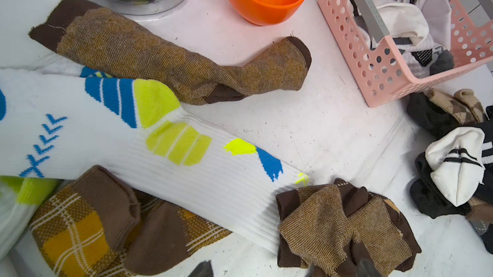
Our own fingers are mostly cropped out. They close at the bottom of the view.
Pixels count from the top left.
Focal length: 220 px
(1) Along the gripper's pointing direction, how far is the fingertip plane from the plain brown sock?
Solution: approximately 16.5 centimeters
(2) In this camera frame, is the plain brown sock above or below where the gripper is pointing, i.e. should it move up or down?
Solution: up
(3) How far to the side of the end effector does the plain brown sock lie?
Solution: left 10.1 centimeters
